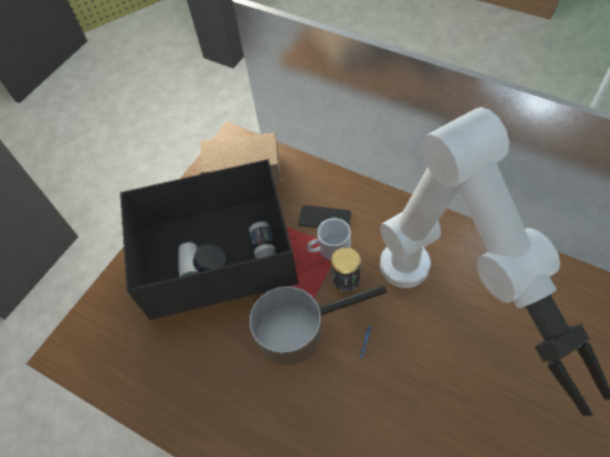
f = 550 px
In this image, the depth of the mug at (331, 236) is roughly 1.53 m.
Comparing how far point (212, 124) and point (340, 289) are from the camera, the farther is point (212, 124).
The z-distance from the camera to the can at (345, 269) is 1.35 m.
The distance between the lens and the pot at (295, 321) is 1.40 m.
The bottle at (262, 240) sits 1.47 m from the camera.
